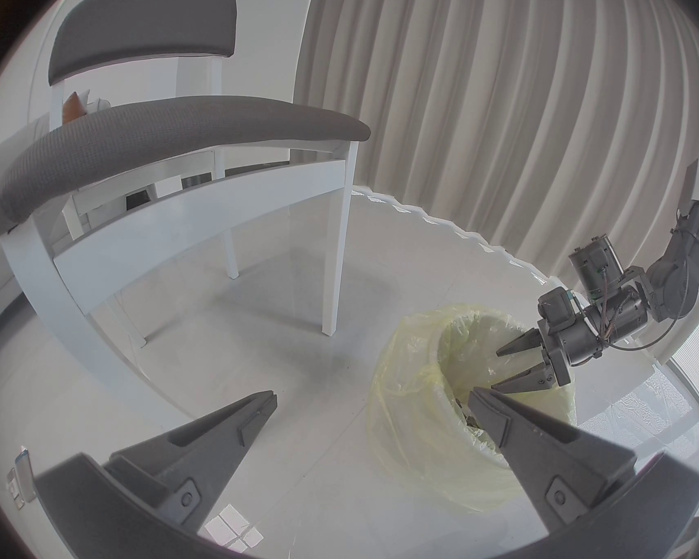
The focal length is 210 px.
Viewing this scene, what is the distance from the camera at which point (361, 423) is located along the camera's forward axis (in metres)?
0.369

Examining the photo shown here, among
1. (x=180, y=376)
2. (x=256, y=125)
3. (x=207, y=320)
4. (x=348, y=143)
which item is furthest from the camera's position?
(x=207, y=320)

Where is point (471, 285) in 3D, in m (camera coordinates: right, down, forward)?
(0.502, 0.020, 0.793)

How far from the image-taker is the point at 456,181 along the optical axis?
113.3cm

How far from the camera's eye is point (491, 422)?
0.059 meters

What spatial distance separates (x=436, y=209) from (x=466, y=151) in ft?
1.326

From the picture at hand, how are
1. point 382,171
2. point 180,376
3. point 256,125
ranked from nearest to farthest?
point 256,125 → point 180,376 → point 382,171

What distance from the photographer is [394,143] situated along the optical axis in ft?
4.147

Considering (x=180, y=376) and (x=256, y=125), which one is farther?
(x=180, y=376)

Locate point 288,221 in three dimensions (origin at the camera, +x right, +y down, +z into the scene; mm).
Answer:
(-303, -287, 1030)

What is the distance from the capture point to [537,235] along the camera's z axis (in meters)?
0.917

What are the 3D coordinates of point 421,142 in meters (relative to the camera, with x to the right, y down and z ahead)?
(0.426, -0.841, 1.122)

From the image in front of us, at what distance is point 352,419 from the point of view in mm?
375

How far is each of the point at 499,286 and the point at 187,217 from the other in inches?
40.99

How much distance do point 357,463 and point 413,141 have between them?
4.982 ft

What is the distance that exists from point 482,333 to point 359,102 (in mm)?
1684

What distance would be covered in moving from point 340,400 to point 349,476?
0.498ft

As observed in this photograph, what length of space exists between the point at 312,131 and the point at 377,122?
4.855 ft

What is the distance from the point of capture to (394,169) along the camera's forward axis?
1.369 meters

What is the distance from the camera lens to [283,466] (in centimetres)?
29.1

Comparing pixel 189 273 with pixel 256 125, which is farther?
pixel 189 273

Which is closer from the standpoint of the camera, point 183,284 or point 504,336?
point 504,336

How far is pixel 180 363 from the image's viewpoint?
0.411m
